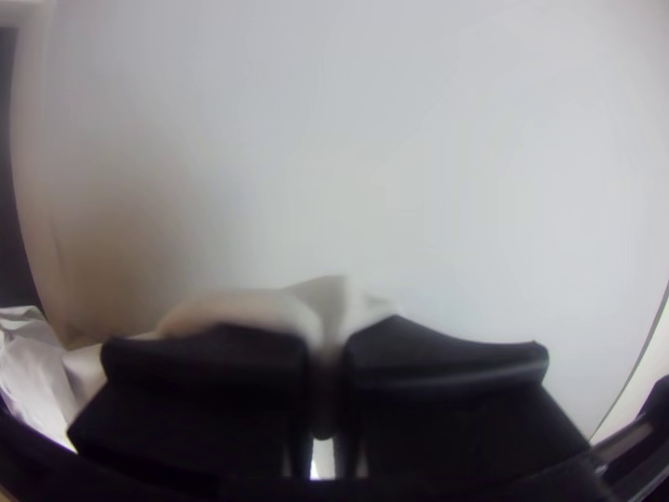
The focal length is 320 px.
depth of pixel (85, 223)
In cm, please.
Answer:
~72.5 centimetres
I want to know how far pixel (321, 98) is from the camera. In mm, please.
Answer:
~467 millimetres
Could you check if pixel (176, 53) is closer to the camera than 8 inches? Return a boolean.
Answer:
False
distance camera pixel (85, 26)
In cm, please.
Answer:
~51.6 centimetres
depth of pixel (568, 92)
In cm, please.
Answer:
~36.0 centimetres
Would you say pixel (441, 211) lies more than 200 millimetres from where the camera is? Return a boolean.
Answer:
True
